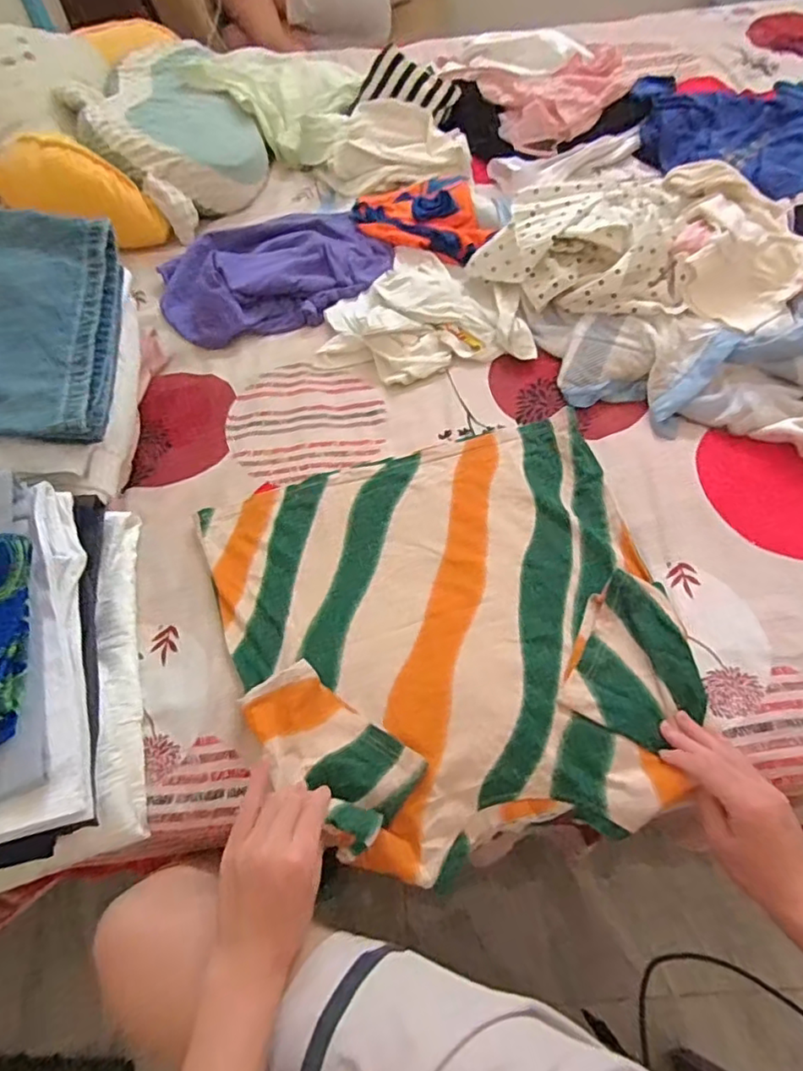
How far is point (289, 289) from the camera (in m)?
0.953
